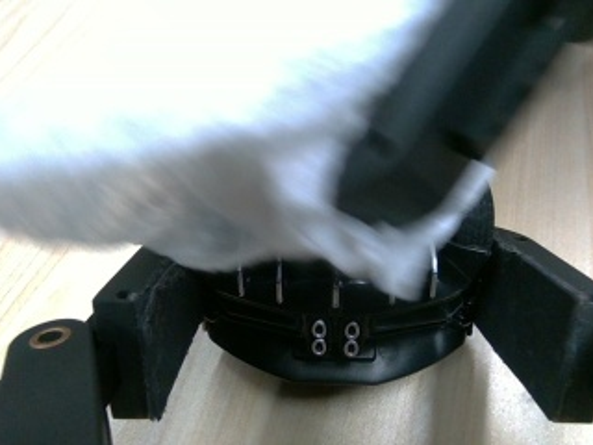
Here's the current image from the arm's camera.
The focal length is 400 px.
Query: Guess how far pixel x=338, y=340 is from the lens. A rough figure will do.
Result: approximately 8 cm
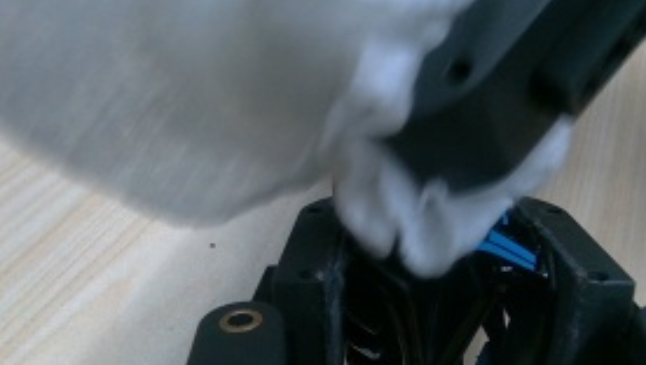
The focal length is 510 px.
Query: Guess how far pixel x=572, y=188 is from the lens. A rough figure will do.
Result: approximately 17 cm
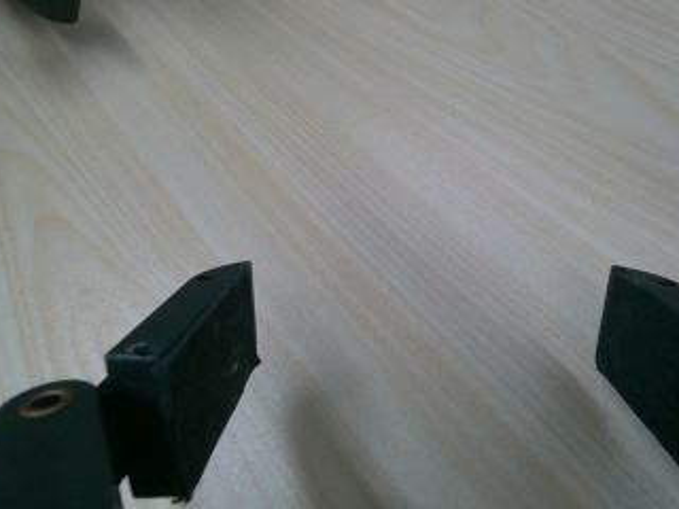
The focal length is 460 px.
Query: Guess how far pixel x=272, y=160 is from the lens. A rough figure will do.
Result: approximately 15 cm
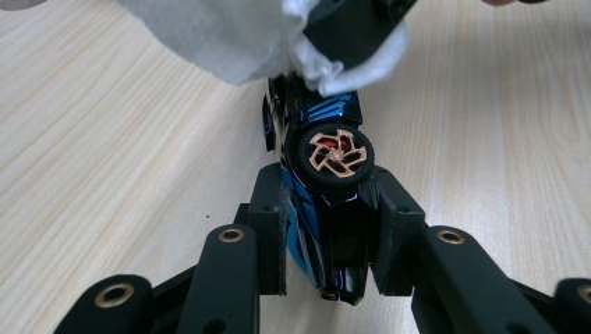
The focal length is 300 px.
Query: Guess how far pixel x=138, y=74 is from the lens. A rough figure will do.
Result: approximately 22 cm
